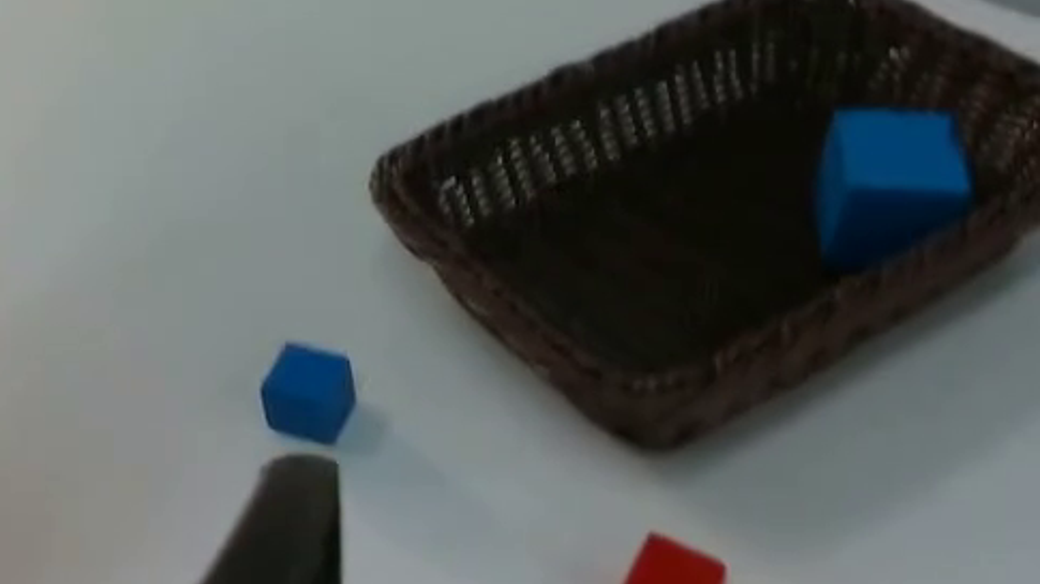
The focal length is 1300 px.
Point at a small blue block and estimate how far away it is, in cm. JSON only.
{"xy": [307, 393], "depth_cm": 52.7}
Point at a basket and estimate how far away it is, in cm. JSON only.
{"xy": [526, 220], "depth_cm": 61.8}
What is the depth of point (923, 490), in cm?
50.8
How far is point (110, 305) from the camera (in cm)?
61.8
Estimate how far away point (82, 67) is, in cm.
77.9
